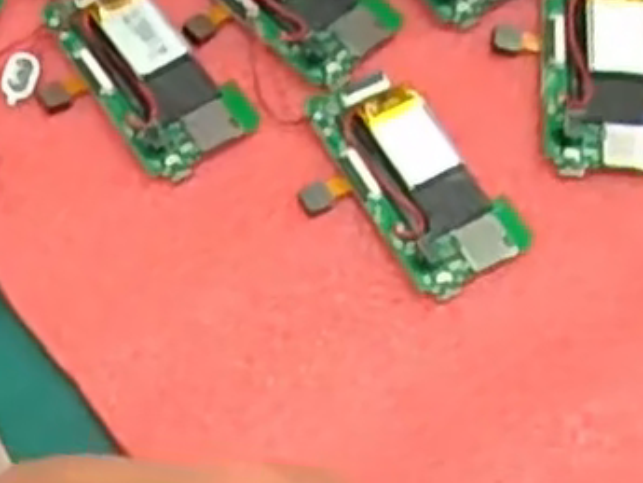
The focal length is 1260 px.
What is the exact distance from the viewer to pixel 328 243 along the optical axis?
1.213ft

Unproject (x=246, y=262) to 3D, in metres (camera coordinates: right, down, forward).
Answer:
(-0.022, 0.006, 0.367)

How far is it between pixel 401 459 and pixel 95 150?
13.0 cm

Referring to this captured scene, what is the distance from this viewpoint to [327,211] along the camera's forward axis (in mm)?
373

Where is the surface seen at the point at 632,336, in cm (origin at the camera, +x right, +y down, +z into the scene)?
(8.7, 2.7, 36.4)

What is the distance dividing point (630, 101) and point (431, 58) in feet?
0.20

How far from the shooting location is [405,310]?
14.26 inches

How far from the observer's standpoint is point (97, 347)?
352 mm

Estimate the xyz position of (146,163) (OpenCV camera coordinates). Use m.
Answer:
(-0.052, -0.023, 0.374)

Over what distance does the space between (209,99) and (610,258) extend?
12.7cm

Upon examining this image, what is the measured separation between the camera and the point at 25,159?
1.233 ft

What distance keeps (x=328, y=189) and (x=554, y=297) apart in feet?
0.23

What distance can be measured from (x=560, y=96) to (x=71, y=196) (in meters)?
0.15

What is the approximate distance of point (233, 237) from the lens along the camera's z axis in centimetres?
36.9

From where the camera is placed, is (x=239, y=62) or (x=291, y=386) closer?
(x=291, y=386)

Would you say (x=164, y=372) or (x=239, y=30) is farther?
(x=239, y=30)

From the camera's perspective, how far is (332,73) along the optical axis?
1.280ft

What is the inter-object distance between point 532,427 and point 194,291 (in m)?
0.10

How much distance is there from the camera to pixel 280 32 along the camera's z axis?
394mm

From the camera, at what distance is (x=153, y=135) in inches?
14.74
